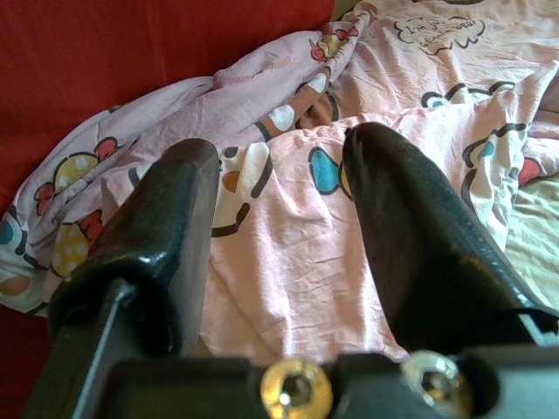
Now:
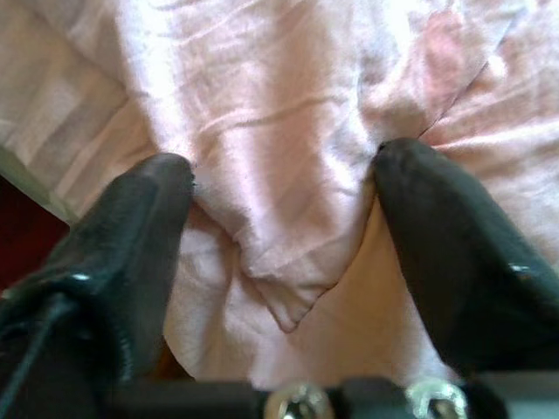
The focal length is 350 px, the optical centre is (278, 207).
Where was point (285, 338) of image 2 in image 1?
out of view
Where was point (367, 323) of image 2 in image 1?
out of view
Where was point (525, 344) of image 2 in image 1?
on the gripper
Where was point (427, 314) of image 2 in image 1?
on the gripper
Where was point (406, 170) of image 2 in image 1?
on the gripper
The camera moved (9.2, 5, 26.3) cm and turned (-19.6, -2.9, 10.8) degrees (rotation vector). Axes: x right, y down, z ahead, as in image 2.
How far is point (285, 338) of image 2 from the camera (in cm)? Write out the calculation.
In image 1: out of view, so can't triangulate
Depth ≈ 9.9 cm
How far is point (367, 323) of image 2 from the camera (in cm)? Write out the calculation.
In image 1: out of view, so can't triangulate
Depth ≈ 9.2 cm
